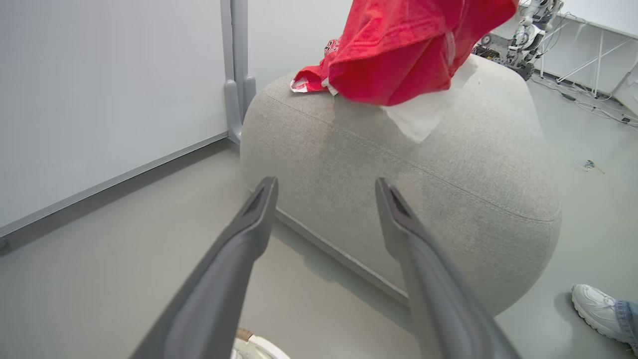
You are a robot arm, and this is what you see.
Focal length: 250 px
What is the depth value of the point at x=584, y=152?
About 1.404m from the camera.
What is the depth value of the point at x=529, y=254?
About 0.302m from the camera.
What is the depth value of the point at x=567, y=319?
About 0.541m from the camera.
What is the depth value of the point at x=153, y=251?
About 0.500m from the camera.
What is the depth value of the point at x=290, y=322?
About 0.447m from the camera.
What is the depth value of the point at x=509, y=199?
About 0.310m from the camera.
